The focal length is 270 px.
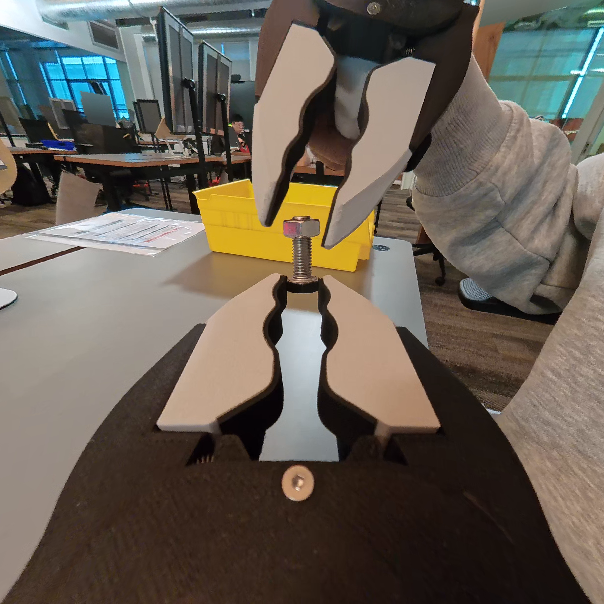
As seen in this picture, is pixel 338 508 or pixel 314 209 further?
pixel 314 209

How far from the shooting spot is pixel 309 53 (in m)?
0.124

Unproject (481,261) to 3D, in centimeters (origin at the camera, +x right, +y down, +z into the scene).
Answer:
(18.5, -4.2, 27.5)

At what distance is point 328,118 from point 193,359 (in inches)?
6.52

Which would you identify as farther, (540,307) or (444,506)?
(540,307)

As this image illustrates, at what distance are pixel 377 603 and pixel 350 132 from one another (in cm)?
20.1

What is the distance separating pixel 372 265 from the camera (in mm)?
476

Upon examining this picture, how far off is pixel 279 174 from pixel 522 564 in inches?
5.34

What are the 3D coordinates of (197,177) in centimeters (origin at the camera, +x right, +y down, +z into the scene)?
(-125.6, -151.7, 324.8)

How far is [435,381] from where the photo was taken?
2.94 inches

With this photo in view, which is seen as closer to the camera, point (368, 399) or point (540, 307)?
point (368, 399)

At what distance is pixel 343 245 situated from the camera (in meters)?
0.418

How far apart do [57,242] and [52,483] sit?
519mm

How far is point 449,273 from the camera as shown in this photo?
6.767ft

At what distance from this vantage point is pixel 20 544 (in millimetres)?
140

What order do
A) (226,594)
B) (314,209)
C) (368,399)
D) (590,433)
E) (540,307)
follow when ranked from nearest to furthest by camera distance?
(226,594)
(368,399)
(590,433)
(540,307)
(314,209)

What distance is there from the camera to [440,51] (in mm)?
120

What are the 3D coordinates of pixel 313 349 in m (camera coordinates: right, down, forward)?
(0.012, 0.049, 0.277)

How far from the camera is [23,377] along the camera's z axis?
233mm

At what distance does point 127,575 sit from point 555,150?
1.131 ft

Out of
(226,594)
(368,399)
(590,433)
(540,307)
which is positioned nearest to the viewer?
(226,594)

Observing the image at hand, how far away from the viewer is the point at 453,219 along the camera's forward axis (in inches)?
10.10

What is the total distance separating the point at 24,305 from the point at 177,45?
3.357 feet
